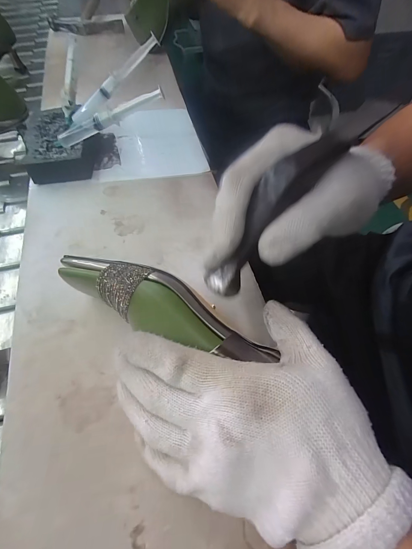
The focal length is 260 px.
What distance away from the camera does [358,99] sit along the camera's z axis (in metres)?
1.237

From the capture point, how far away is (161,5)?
1.733 feet

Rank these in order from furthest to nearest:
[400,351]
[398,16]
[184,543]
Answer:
[398,16]
[400,351]
[184,543]

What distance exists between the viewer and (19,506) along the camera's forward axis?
0.611 ft

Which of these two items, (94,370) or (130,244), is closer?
(94,370)

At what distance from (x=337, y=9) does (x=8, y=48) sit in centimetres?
70.9

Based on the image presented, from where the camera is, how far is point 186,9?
556 mm

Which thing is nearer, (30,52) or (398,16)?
(30,52)

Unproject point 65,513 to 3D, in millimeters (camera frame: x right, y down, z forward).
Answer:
(-99, 169, 182)

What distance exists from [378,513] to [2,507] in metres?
0.244

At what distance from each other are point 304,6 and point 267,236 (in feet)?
1.996

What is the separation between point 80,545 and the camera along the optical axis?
0.569 ft

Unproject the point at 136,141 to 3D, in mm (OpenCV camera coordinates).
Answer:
(-109, -210, 408)

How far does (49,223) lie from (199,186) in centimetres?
19.6

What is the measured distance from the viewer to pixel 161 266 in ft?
0.959

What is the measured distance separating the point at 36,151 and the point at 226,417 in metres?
0.389

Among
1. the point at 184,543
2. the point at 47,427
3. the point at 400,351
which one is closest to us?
the point at 184,543

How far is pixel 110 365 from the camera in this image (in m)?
0.236

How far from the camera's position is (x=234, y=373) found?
155 mm

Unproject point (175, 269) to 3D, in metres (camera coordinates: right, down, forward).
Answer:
(-0.034, -0.006, 0.289)

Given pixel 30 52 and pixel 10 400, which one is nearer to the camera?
pixel 10 400

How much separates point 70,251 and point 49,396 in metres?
0.156

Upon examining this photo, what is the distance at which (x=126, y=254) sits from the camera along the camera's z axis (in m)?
0.300
